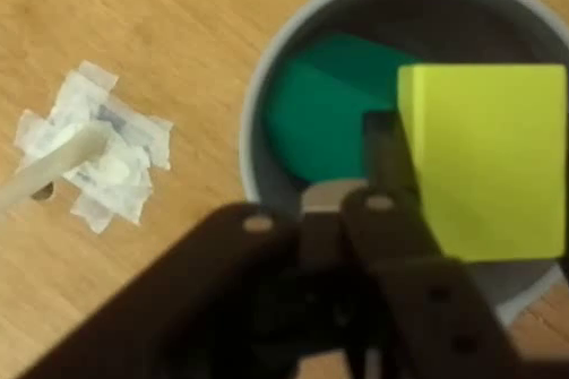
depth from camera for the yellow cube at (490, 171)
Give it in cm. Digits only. 15.1
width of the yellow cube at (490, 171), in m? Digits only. 0.028
